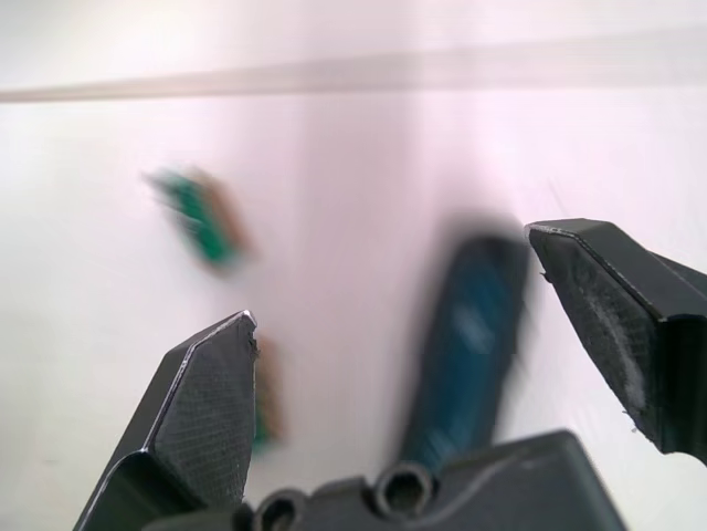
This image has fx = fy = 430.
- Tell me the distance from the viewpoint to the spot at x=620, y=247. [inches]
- 2.9 in
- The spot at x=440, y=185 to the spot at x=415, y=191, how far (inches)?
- 0.4 in
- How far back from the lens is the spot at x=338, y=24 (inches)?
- 7.3 in
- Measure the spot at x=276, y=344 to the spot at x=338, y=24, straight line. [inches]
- 5.3 in
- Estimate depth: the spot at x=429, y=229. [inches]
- 6.6 in
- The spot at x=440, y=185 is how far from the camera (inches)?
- 6.7 in
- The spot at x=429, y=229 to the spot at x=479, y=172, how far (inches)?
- 1.2 in
